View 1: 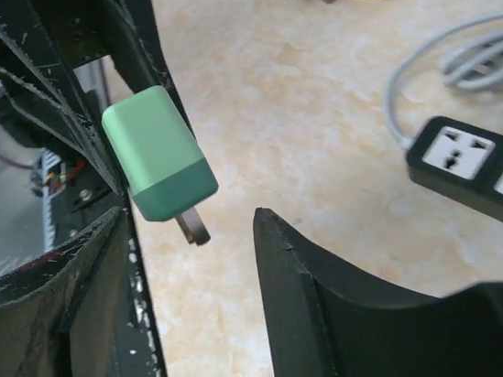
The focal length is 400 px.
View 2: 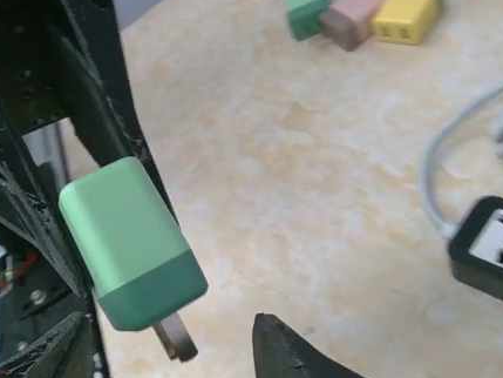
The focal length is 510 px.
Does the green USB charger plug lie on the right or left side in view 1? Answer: left
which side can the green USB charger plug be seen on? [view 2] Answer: left
